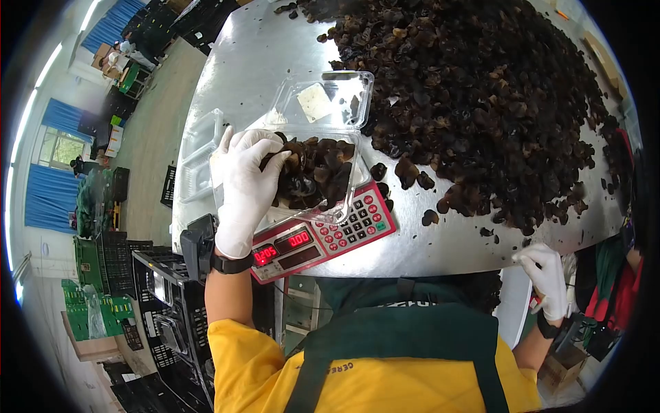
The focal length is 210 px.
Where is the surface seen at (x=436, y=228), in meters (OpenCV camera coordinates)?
(0.209, 0.050, 0.361)

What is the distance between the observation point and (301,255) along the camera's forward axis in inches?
15.02

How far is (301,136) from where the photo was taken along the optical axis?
34.5 centimetres

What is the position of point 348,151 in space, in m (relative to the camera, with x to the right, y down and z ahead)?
(0.031, -0.072, 0.296)

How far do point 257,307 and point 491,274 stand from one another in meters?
1.244

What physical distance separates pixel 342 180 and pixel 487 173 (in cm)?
27.9

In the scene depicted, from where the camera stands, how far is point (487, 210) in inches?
12.57

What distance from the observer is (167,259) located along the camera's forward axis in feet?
1.769

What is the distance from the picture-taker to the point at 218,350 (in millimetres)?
223

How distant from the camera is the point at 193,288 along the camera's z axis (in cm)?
38.4

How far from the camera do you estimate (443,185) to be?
1.199 feet

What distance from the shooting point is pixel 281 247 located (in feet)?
1.253

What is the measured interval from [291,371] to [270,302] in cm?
55.0

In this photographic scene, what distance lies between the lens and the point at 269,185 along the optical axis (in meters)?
0.249

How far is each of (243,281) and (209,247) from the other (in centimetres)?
7.6

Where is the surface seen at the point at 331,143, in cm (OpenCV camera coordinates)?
(0.7, -8.3, 29.5)

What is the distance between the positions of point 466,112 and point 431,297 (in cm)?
35.1
